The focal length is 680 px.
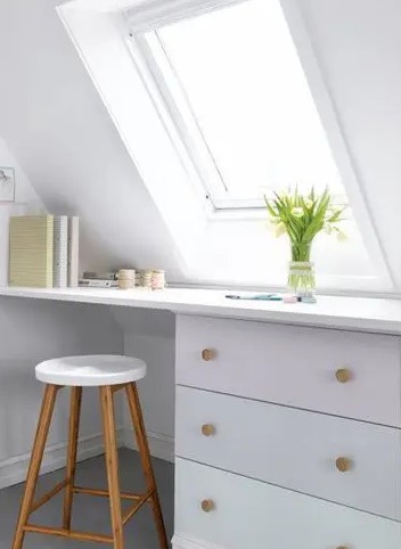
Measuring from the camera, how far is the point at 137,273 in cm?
302

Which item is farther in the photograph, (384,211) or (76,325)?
(76,325)

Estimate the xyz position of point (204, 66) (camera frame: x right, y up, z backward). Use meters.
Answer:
(0.02, 0.83, -2.71)

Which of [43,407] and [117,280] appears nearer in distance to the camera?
[43,407]

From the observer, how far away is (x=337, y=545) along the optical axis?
73.0 inches

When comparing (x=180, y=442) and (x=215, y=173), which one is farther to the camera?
(x=215, y=173)

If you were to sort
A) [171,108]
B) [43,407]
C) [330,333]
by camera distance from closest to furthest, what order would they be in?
[330,333] < [43,407] < [171,108]

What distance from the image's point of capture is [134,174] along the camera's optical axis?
8.74 ft

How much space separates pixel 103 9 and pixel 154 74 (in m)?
0.34

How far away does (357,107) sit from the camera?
78.0 inches

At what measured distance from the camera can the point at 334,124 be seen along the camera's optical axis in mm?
2048

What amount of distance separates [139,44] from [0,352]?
144cm

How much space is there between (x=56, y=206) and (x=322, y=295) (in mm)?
1303

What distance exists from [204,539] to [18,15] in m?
1.92

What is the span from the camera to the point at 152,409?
3.45m

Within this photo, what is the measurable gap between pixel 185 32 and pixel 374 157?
3.32 feet

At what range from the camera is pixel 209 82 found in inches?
108

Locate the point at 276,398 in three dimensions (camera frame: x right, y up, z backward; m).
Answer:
(0.22, -0.36, -1.98)

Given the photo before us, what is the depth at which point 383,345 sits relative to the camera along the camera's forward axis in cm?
176

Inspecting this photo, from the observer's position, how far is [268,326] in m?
1.99

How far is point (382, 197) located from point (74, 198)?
4.60 ft

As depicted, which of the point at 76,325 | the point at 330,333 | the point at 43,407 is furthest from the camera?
the point at 76,325

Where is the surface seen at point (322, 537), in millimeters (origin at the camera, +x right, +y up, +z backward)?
(336, -722, -1882)
